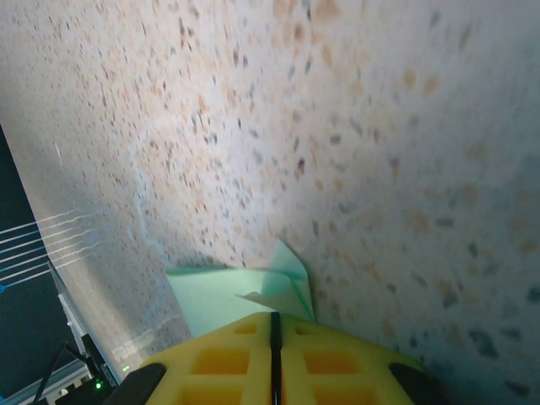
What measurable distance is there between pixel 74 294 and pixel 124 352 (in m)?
0.21

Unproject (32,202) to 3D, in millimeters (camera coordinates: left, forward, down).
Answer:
(367, 502, -5)

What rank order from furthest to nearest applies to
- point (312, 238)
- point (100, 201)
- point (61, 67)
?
point (100, 201), point (61, 67), point (312, 238)

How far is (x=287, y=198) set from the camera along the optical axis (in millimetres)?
76

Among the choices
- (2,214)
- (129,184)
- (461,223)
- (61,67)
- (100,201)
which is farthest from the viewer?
(2,214)

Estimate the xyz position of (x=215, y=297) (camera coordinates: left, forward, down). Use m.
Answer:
(0.020, 0.119, 0.033)

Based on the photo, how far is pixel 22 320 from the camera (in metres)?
0.66

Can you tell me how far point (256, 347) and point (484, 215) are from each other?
0.05 metres

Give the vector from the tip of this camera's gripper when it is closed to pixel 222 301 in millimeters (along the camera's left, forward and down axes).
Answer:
(19, 23, -1)

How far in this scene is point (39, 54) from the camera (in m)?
0.20

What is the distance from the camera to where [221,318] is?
12.1 cm

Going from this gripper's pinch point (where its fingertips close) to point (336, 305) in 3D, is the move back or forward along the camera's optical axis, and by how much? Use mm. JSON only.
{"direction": "back", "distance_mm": 18}

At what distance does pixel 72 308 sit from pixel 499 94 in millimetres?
681

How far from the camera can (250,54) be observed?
0.07m

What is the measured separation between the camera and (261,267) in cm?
9.3

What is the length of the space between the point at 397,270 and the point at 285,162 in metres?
0.03

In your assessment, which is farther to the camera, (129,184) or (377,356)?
(129,184)

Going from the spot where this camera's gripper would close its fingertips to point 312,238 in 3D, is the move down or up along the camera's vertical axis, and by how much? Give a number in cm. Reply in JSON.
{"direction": "up", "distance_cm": 2.7}

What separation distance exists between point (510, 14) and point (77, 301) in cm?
57.6

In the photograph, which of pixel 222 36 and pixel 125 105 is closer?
pixel 222 36

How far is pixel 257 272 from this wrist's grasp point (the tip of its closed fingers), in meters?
0.02

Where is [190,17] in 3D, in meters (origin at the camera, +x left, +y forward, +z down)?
(0.020, 0.081, -0.046)

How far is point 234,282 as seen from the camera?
10.6 cm

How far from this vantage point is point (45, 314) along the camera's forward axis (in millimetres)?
687

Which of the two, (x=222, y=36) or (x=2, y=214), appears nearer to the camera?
(x=222, y=36)

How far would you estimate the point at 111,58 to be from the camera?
0.12 m

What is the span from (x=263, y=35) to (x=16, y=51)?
0.875ft
